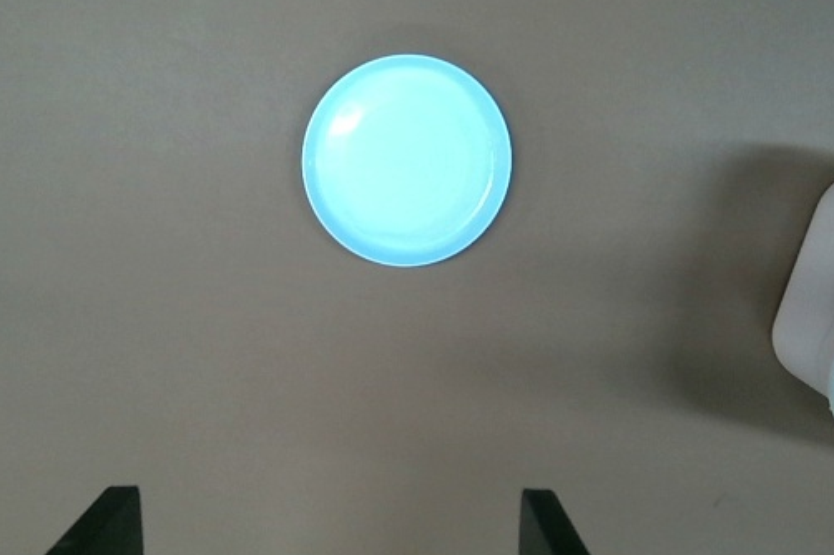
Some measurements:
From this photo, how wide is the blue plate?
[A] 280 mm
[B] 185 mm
[B]
